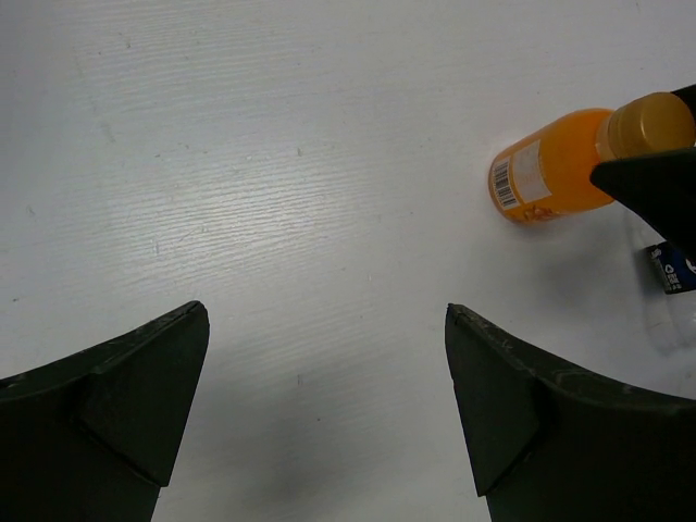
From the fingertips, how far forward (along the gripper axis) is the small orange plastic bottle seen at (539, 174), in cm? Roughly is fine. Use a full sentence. Counting only the direction the gripper points, the small orange plastic bottle seen at (539, 174) is ahead of the jaw tips by 14 cm.
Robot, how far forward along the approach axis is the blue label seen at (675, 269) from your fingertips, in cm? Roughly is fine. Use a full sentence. In the gripper's forward direction, the gap from the tips to the blue label seen at (675, 269) measures 12 cm.
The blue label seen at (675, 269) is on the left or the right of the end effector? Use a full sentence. To line up with the blue label seen at (675, 269), the gripper must shift right.
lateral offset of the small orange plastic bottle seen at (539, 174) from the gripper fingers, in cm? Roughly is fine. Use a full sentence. Lining my fingers up with the small orange plastic bottle seen at (539, 174) takes a sideways move of 13 cm right.
